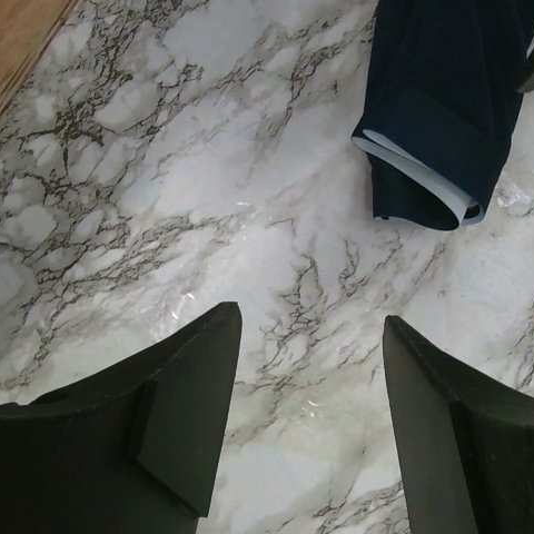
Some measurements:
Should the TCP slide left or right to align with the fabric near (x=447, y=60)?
right
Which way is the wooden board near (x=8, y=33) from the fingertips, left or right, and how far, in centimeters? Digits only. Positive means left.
16.7
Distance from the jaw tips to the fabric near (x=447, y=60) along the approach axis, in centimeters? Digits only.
15.6
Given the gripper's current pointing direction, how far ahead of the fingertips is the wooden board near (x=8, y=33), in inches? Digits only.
6.8
